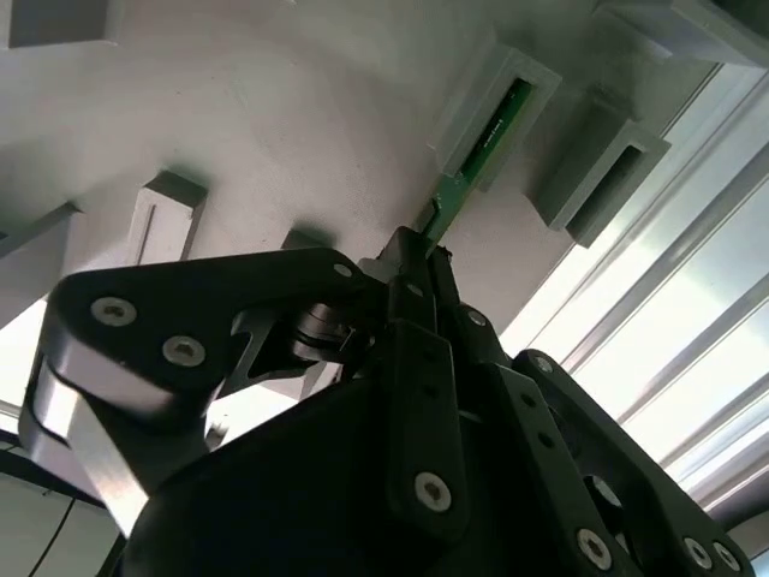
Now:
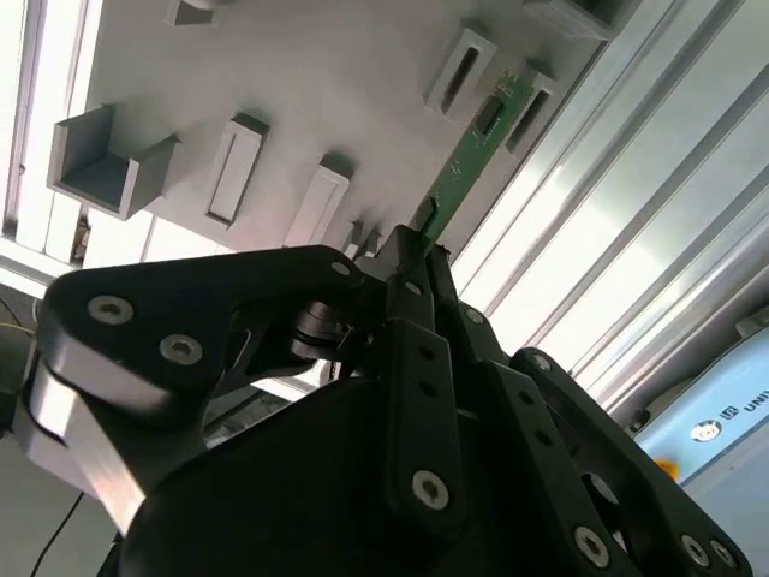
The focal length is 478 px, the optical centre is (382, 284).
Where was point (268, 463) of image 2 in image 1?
on the gripper
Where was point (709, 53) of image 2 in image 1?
out of view
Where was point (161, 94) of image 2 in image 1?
[44, 144]
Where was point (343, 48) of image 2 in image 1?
[312, 76]
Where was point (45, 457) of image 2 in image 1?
on the gripper
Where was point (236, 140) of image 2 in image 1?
[155, 213]
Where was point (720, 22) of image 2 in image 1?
out of view
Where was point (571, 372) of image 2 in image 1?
hidden
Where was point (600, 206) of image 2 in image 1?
[685, 291]
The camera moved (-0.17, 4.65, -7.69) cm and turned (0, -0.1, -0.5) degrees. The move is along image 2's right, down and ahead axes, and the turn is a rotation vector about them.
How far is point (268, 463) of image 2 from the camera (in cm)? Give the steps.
Same point in image 1: it moves with the camera, so can't triangulate
Estimated depth ≈ 6.7 cm
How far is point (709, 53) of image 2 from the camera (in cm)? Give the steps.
Same point in image 1: out of view, so can't triangulate
Estimated depth ≈ 21.8 cm
